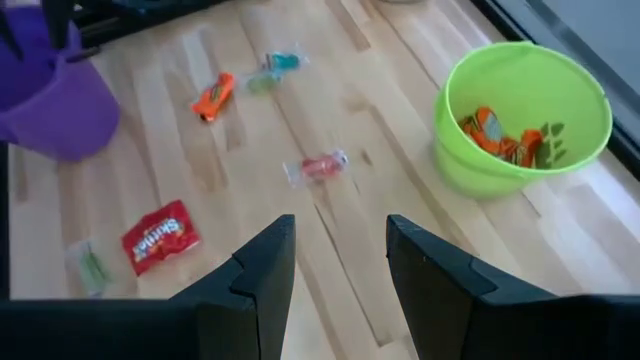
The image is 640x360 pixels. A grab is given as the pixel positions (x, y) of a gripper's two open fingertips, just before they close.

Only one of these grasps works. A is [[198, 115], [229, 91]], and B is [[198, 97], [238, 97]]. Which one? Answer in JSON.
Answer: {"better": "B", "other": "finger_hits_object"}

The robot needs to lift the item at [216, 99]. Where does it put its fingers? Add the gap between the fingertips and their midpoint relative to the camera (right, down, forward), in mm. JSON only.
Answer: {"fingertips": [[192, 118], [239, 78]], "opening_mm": 89, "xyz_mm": [-145, -115, 462]}

